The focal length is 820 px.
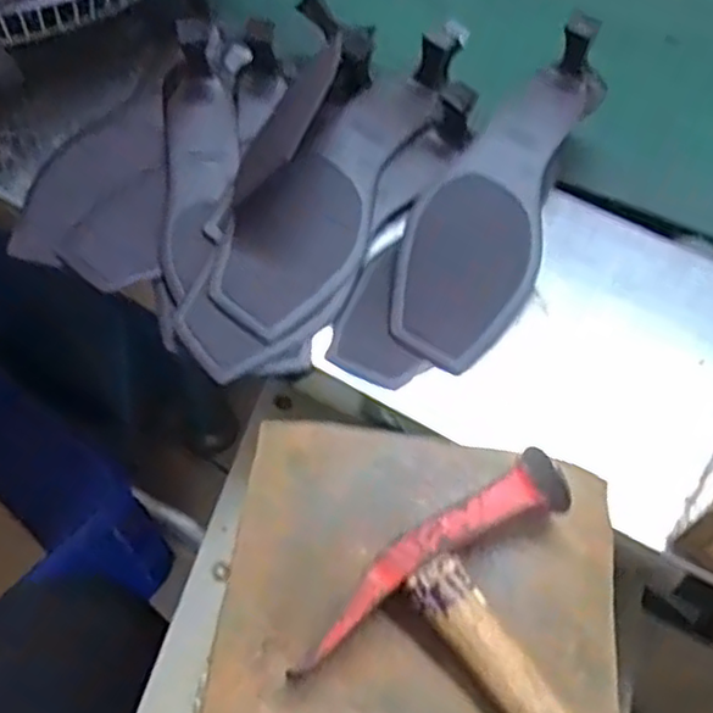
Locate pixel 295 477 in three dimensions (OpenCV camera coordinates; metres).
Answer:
(-0.030, 0.059, 0.397)

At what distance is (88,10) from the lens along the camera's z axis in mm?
531

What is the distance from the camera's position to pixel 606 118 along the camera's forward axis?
61.1cm

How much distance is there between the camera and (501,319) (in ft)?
1.579

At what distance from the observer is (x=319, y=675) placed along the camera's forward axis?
35.6cm

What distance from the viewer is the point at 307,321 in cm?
47.9

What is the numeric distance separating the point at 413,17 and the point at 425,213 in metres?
0.240

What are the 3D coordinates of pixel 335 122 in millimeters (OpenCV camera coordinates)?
(-13, -152, 533)

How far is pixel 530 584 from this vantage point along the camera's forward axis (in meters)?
0.377

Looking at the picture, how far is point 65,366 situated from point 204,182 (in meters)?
0.709

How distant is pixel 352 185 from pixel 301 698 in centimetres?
30.4

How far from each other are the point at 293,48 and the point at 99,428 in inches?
28.93

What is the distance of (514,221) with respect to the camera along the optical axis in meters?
0.497

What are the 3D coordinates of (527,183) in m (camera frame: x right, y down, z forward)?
(0.105, -0.107, 0.506)

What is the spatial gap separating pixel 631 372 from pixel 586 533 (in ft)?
0.401

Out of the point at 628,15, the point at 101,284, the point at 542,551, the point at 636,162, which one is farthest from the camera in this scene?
the point at 628,15

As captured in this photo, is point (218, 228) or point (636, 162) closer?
point (218, 228)

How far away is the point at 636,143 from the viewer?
23.68 inches

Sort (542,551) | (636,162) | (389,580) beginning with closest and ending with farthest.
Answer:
(389,580) → (542,551) → (636,162)

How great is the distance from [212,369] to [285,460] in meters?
0.088

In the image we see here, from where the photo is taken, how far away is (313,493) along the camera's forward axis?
0.393m

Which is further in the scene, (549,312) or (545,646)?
(549,312)

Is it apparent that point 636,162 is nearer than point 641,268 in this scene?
No
